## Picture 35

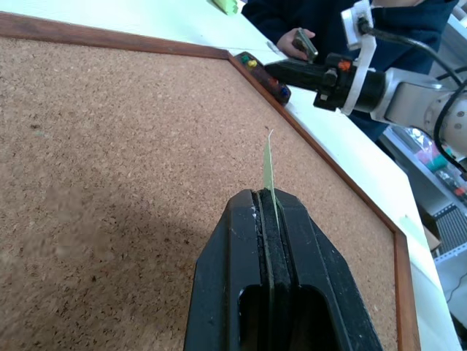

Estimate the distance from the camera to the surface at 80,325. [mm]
84 mm
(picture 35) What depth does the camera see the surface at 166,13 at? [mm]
326 mm
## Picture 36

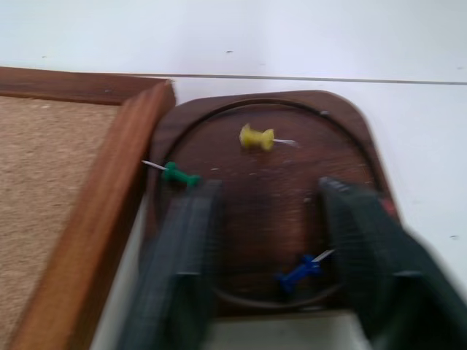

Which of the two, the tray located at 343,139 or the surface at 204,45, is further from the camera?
the surface at 204,45
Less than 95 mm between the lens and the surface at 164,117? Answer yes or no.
no
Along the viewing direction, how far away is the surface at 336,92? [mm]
148 mm
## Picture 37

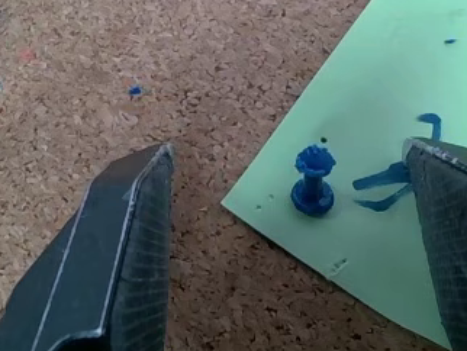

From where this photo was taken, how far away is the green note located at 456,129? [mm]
109 mm
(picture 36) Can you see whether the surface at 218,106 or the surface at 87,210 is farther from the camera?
the surface at 218,106
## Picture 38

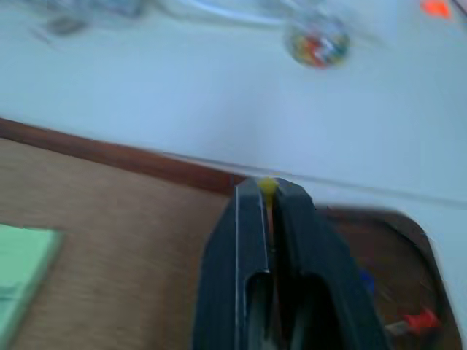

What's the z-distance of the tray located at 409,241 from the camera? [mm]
164 mm
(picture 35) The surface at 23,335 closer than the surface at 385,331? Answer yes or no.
yes
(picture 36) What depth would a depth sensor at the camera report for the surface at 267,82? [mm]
154 mm
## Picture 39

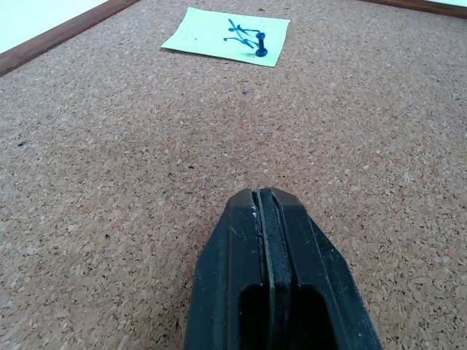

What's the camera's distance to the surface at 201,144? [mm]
129 mm
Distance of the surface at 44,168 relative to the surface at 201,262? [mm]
90 mm
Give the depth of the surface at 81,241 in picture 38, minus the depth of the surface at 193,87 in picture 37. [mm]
58 mm
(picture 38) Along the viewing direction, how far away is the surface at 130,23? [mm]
362 mm
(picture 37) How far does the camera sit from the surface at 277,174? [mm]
108 mm
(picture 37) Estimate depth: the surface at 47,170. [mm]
112 mm
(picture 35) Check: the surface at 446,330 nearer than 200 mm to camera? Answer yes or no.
no
